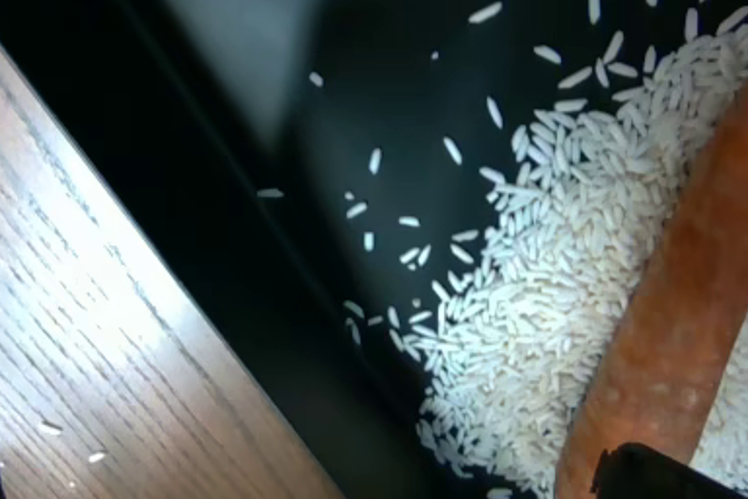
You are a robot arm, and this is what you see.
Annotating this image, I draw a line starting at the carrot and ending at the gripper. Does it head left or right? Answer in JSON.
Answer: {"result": "left"}
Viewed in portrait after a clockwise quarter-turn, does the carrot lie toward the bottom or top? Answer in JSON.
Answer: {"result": "bottom"}
